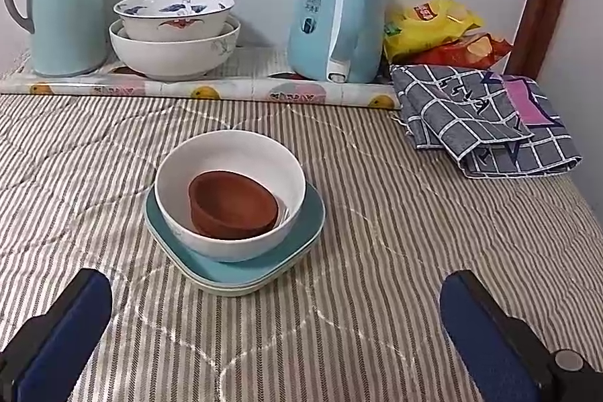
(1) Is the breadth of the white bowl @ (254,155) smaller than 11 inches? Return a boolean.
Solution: true
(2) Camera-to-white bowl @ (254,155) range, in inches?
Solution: 14.6
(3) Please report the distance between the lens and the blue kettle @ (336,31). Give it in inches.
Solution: 21.3
